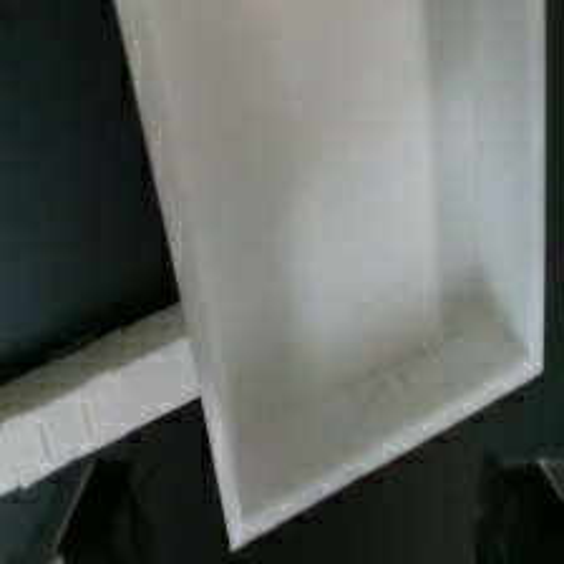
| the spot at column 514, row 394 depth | 28 centimeters |
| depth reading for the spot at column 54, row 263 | 20 centimeters |
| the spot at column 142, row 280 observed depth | 21 centimeters |
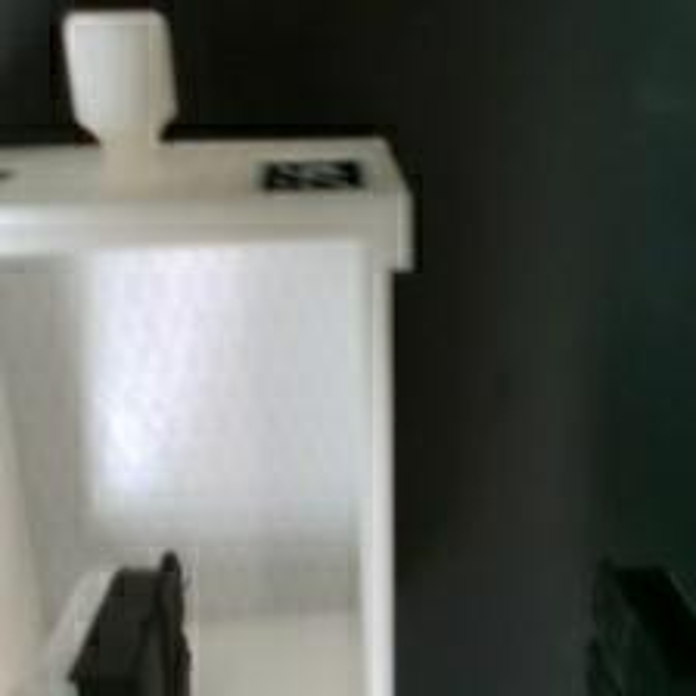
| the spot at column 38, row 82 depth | 12 centimeters |
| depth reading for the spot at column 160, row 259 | 13 centimeters |
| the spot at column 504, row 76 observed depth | 13 centimeters |
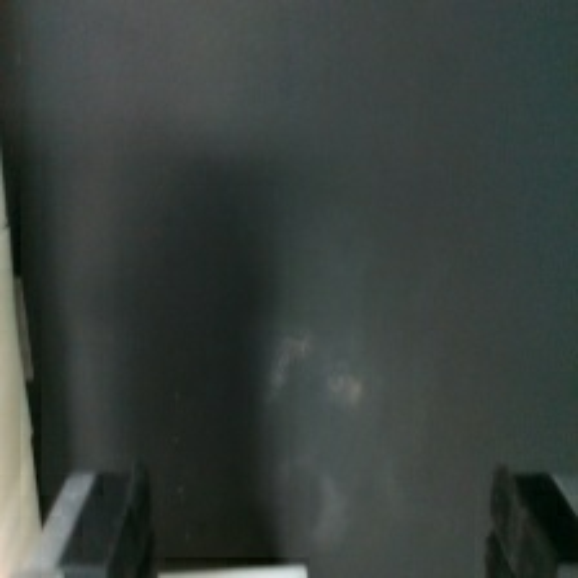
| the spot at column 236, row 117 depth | 14 centimeters |
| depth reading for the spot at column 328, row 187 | 15 centimeters |
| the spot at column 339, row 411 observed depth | 18 centimeters |
